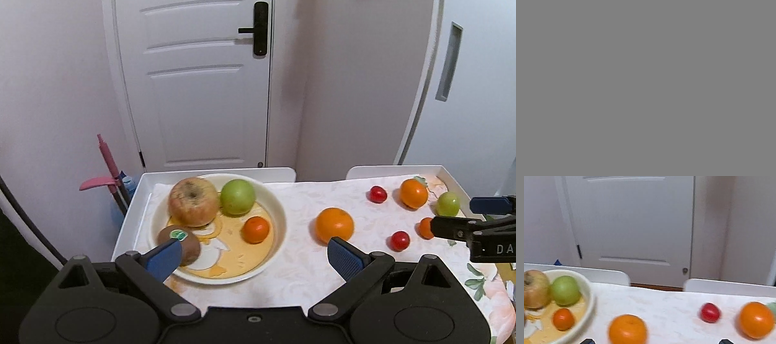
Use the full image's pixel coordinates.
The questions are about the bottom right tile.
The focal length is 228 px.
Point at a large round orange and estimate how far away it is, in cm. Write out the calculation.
Location: (627, 333)
Opposite edges: (608, 334), (648, 334)
Size in the image = 648 - 608 = 40 px
Physical size ≈ 5.7 cm
Depth = focal length * physical size / size in the image = 228 * 5.7 / 40 = 32.5 cm
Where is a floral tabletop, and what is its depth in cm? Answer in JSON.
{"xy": [662, 299], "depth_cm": 40.5}
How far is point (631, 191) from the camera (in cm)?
115.3
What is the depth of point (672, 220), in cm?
123.0
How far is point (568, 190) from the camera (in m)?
1.199
